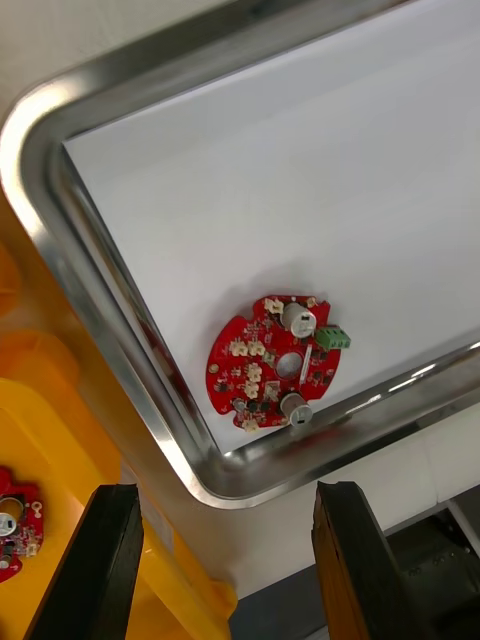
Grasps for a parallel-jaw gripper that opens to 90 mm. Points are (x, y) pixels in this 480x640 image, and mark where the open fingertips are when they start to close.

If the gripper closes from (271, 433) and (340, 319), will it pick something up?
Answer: Yes

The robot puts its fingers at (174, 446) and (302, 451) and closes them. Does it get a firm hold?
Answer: No

